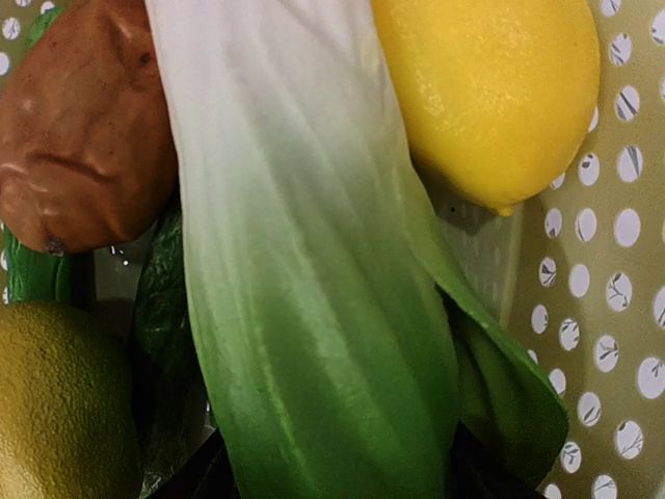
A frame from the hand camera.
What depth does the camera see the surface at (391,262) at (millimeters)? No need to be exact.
62 mm
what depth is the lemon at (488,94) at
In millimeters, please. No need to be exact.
63 mm
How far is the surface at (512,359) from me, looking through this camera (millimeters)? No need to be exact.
64 mm
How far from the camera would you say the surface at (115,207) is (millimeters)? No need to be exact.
71 mm
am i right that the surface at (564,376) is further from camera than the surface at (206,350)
Yep
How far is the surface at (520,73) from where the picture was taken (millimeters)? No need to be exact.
60 mm
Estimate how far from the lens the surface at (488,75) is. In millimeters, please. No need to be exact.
62 mm
